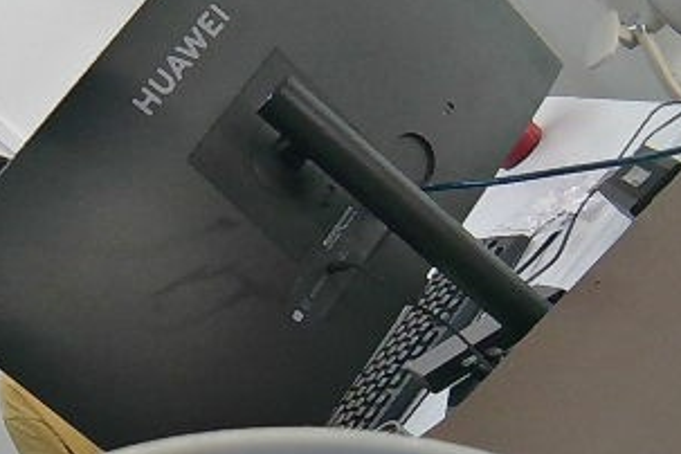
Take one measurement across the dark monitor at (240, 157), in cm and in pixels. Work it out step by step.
Actual span ≈ 31.4 cm
Edge pixels: (108, 45), (408, 299)
Span in the image = sqrt((408 - 108)^2 + (299 - 45)^2) = 393 px
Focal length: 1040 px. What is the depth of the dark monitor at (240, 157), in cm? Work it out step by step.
Depth = focal length * actual span / span in the image = 1040 * 31.4 / 393 = 83.1 cm
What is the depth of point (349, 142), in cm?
75.5
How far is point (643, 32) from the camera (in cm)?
177.1
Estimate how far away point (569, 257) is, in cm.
96.2
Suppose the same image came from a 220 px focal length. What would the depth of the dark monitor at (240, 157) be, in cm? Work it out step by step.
Depth = focal length * actual span / span in the image = 220 * 31.4 / 393 = 17.6 cm
